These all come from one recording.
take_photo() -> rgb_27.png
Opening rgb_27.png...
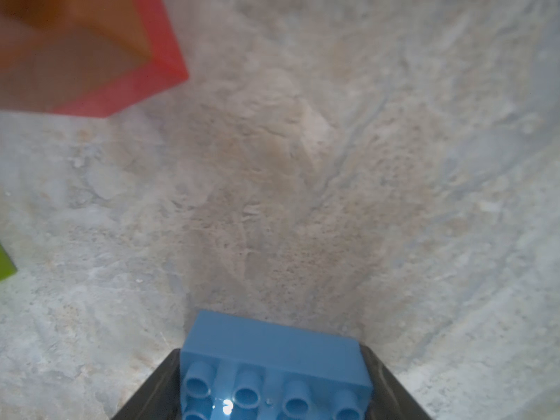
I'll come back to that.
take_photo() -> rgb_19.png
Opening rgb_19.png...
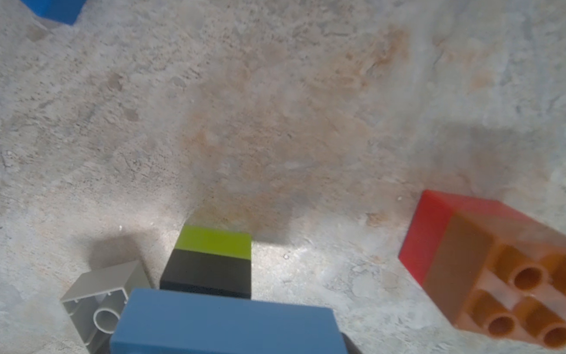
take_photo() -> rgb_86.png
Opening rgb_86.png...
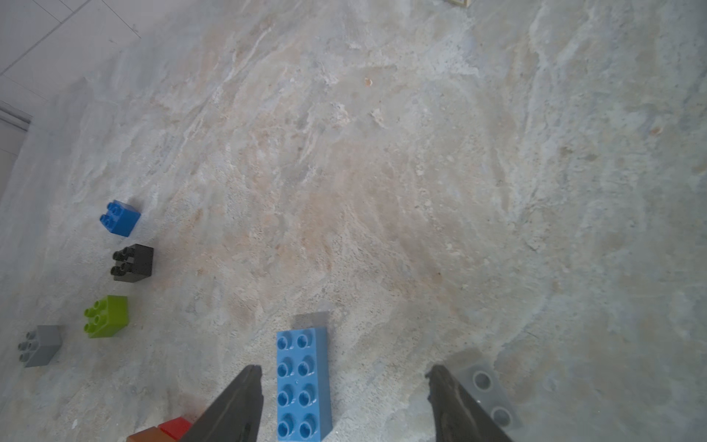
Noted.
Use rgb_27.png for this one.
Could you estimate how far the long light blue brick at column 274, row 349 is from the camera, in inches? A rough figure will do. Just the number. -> 3
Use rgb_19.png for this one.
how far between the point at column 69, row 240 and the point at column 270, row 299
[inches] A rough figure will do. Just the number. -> 4
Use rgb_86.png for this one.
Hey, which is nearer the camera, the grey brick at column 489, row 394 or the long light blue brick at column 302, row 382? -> grey brick
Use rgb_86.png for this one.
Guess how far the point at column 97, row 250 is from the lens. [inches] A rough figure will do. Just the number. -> 13
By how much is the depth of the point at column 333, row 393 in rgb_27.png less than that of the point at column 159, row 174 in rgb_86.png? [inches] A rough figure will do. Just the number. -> 10
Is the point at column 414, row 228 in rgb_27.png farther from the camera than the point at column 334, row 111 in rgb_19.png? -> No
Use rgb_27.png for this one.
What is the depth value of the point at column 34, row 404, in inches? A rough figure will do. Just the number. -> 5
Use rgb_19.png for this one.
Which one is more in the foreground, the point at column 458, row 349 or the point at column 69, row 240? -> point at column 69, row 240
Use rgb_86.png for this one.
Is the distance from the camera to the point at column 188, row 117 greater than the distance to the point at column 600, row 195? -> Yes
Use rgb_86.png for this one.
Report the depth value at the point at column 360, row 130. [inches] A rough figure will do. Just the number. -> 9
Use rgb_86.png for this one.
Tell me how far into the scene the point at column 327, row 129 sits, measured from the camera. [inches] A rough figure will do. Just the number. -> 10
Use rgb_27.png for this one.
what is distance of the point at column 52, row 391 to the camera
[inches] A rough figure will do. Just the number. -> 4
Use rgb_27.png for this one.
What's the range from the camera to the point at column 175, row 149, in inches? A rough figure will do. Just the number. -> 3
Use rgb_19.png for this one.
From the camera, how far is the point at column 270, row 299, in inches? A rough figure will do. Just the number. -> 6
